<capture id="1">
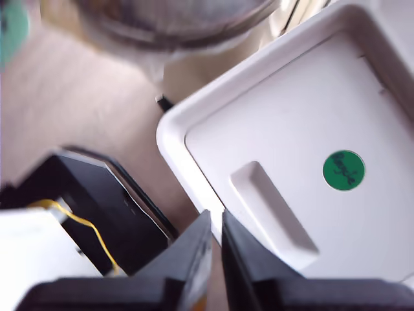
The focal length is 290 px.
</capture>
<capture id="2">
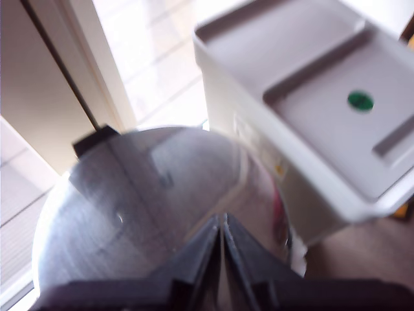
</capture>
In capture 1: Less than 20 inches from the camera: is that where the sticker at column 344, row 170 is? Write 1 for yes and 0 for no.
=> 1
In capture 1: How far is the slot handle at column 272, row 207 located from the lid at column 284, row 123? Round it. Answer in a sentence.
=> They're about 3 inches apart.
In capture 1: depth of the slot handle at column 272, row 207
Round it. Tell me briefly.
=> Somewhere near 10 inches.
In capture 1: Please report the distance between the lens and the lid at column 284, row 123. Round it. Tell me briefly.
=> Depth: 10 inches.
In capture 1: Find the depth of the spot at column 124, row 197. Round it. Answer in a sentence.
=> I'd say 33 inches.
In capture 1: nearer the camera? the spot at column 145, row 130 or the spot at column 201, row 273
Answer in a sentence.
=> The spot at column 201, row 273 is closer to the camera.
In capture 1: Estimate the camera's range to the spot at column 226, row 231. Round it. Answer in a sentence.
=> It's 4 inches away.
